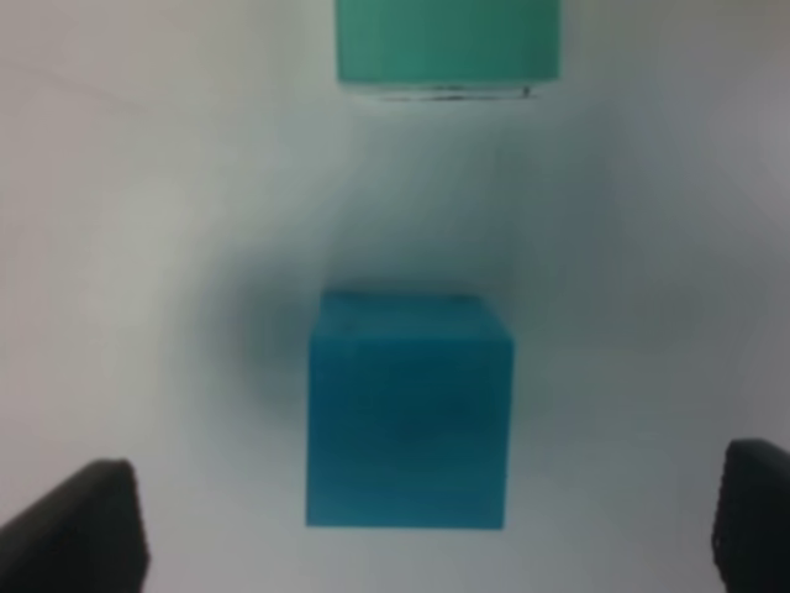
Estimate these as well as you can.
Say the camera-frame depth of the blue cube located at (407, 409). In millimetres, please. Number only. 141
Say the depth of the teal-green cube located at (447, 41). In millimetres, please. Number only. 131
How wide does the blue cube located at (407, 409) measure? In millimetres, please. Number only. 39
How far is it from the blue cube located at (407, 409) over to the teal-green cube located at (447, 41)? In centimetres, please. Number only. 7
